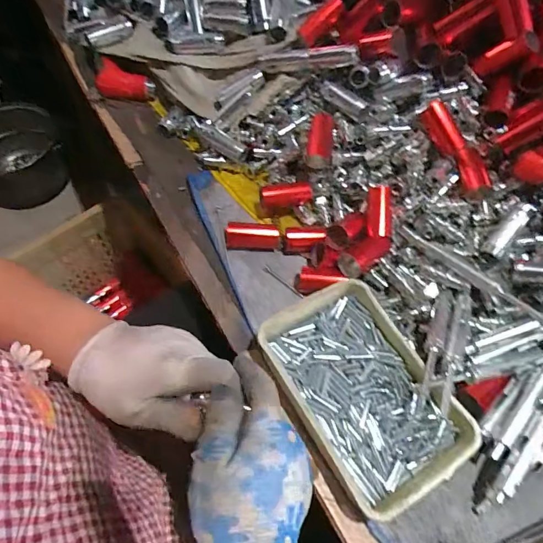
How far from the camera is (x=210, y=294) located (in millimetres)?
482

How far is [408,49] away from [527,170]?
0.198 metres

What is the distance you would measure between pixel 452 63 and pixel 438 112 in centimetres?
7.6

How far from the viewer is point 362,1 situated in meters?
0.516

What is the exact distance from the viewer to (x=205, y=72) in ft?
1.883

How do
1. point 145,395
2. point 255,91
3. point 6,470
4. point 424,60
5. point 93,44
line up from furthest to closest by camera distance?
1. point 93,44
2. point 255,91
3. point 424,60
4. point 145,395
5. point 6,470

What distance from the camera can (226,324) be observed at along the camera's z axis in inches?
18.40

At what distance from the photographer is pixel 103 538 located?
281 millimetres

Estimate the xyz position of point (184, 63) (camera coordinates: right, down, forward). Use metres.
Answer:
(-0.119, -0.286, 0.573)

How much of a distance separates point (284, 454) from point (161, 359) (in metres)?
0.109

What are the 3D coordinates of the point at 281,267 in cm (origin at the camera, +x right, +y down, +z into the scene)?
(1.2, -0.4, 50.2)

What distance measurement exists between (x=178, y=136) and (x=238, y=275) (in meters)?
0.240

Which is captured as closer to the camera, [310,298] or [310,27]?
[310,298]

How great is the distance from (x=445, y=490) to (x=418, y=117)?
41.8 cm

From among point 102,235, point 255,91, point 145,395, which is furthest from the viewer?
point 102,235

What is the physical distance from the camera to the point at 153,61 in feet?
1.904

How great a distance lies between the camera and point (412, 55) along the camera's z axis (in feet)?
1.639

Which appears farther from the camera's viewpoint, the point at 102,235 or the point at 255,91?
the point at 102,235

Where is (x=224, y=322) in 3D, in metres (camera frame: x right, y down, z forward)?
(-0.053, 0.058, 0.468)

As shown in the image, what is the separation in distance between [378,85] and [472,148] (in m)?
0.138

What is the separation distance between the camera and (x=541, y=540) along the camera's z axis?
1.215 ft

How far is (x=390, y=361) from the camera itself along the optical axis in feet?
1.422
